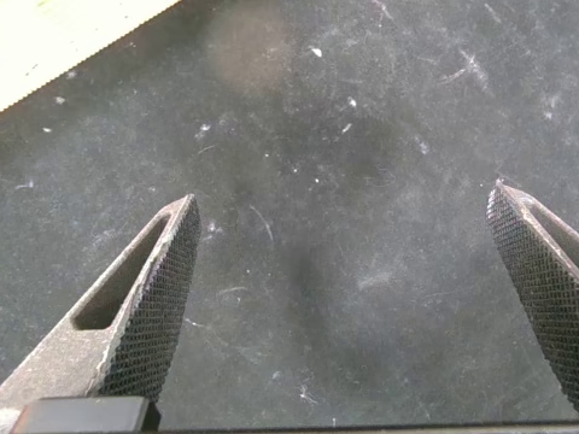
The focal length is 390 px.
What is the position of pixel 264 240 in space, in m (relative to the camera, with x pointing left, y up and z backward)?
(0.013, -0.013, -0.215)

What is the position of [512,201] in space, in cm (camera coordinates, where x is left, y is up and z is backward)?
(-6.2, 0.4, -10.4)

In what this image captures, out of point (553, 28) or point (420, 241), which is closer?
point (420, 241)

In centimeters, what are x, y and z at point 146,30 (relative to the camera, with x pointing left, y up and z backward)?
(8.1, 10.6, -22.4)

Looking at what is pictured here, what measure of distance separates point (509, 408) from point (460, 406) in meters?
0.03

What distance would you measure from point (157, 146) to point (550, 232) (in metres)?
0.19

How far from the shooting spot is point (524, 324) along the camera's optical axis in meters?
0.22

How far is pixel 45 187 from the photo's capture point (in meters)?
0.21

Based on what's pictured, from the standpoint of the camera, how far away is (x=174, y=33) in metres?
0.22

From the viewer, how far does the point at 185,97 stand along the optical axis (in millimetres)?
221

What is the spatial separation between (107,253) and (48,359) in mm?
148

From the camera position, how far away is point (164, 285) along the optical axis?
0.10 meters

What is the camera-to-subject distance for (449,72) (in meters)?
0.23

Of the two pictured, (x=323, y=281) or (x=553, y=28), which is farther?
(x=553, y=28)

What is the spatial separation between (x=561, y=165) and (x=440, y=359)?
140mm

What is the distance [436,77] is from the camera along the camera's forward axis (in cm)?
22.9

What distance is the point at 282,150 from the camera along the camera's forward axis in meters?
0.22

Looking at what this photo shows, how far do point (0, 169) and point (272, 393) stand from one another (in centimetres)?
18.6

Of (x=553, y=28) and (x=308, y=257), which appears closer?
(x=308, y=257)

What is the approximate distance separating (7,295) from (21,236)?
0.03 m

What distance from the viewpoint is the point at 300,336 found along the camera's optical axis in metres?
0.21
